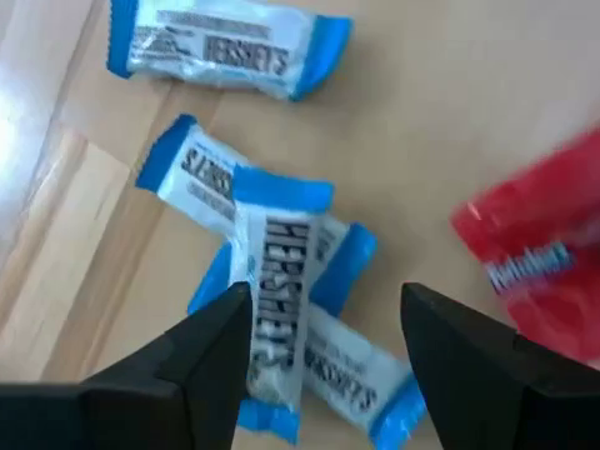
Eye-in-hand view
To drag the red candy packet at (571, 231) away from the centre of the photo, which way should it be pulled, left or right?
right
When pixel columns are numbered from the left, which object has the smaller column index, the red candy packet at (571, 231) or the blue crinkly candy at (266, 48)?
the blue crinkly candy
